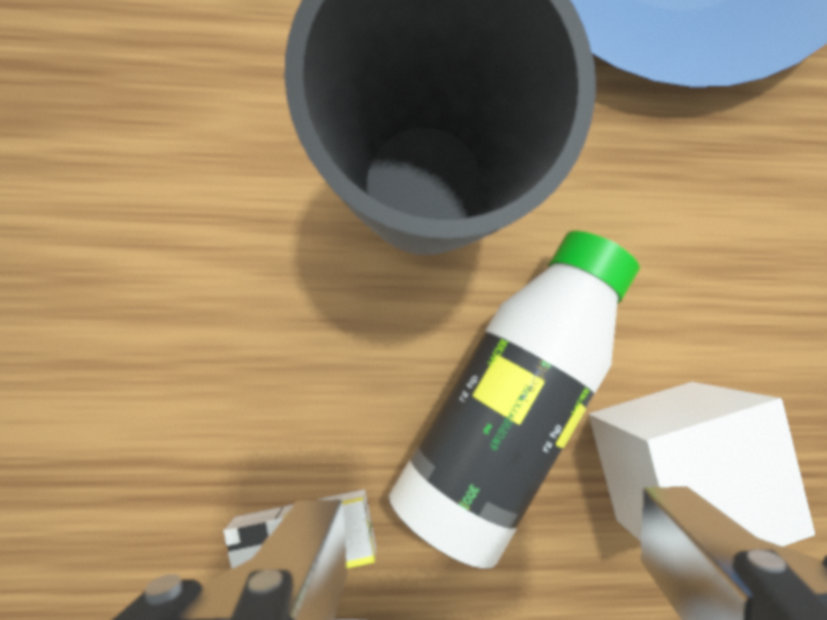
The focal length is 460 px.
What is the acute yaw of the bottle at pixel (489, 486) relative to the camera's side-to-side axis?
59°
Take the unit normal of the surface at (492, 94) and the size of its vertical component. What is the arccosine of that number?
84°
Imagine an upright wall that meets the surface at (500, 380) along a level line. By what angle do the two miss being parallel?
54°
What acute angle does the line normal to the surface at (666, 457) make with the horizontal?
90°
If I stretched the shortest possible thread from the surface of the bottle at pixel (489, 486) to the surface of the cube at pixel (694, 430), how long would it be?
1.4 cm
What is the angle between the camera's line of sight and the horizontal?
87°
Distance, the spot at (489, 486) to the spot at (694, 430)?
7.0 cm
